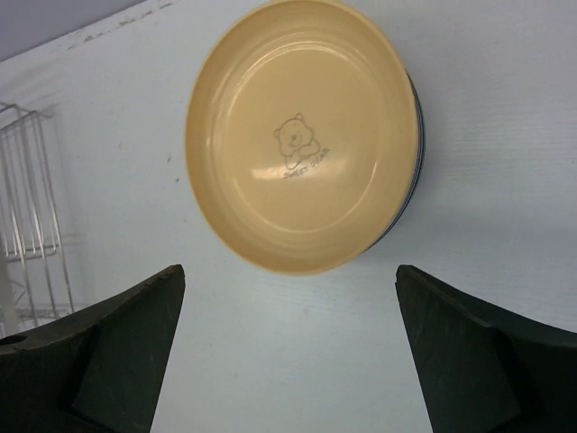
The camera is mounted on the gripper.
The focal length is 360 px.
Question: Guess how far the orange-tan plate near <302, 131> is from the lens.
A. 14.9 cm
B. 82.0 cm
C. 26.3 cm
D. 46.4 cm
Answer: C.

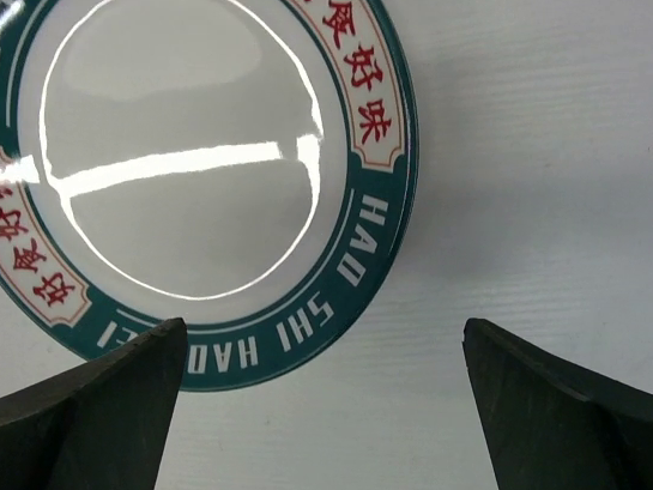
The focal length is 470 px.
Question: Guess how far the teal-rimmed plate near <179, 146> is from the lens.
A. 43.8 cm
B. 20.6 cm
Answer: B.

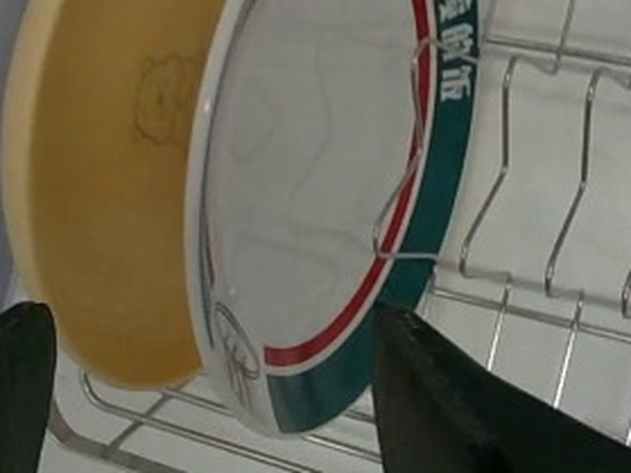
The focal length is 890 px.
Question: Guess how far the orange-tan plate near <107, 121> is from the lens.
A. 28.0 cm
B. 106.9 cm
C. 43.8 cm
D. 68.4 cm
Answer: A.

